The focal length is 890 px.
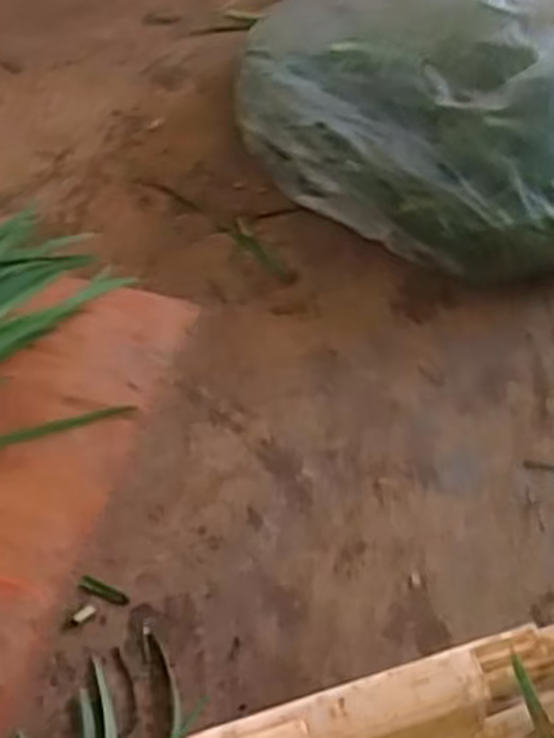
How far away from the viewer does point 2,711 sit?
46.4cm

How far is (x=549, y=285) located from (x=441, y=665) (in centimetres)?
63.7

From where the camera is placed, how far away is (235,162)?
1023mm

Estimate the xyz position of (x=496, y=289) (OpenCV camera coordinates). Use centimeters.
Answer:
(23.0, -8.3, 92.1)

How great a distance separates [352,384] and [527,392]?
0.555 ft

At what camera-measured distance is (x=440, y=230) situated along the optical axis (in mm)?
897

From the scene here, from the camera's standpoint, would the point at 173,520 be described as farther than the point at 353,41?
No

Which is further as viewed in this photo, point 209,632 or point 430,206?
point 430,206

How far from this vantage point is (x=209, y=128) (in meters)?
1.047

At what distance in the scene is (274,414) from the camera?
835mm

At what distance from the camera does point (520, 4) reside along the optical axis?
880 millimetres

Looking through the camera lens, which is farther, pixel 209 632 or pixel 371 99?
pixel 371 99

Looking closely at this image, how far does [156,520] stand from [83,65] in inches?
25.20

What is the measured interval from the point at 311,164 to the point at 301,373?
0.775ft

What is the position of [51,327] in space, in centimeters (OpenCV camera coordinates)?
(-15.3, -2.8, 61.0)

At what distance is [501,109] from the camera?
32.99 inches

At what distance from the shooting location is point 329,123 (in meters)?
0.953

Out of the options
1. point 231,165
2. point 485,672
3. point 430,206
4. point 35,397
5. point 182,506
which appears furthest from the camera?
point 231,165

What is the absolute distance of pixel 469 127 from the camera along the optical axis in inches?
33.71

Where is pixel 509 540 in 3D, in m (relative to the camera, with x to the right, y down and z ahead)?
(0.199, 0.147, 0.754)

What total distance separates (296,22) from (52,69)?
33.0 cm

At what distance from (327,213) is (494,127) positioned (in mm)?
218

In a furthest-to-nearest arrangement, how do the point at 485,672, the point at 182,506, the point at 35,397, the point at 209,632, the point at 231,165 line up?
the point at 231,165 > the point at 182,506 > the point at 209,632 > the point at 35,397 > the point at 485,672
